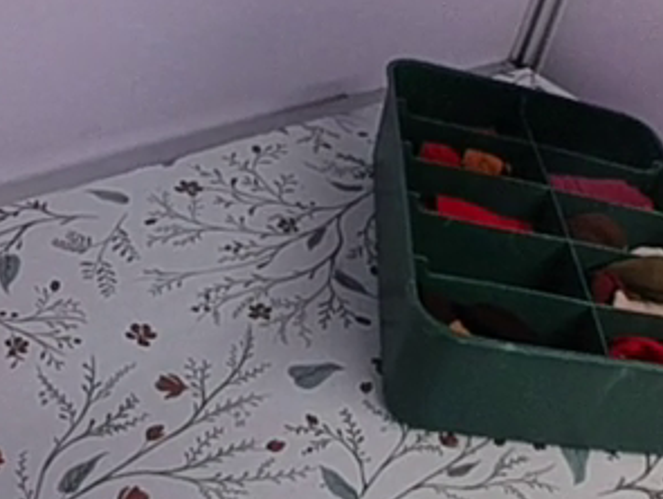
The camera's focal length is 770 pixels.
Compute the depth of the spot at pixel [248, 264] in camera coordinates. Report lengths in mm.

About 491 mm

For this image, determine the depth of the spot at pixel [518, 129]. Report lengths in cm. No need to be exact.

About 61 cm

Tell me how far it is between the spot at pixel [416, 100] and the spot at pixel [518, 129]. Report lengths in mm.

About 88 mm

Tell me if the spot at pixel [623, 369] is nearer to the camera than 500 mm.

Yes

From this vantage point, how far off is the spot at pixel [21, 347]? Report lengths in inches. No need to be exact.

About 16 in

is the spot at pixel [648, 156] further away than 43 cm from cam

Yes

